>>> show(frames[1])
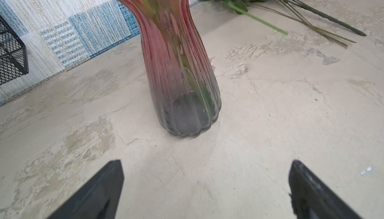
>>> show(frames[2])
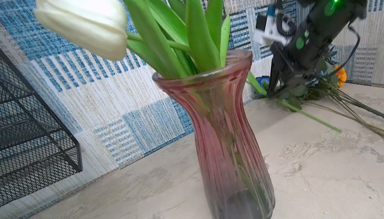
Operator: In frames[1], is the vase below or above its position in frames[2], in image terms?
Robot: above
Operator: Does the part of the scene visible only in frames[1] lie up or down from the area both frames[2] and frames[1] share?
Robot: down
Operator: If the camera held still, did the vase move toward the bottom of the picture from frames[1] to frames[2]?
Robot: yes
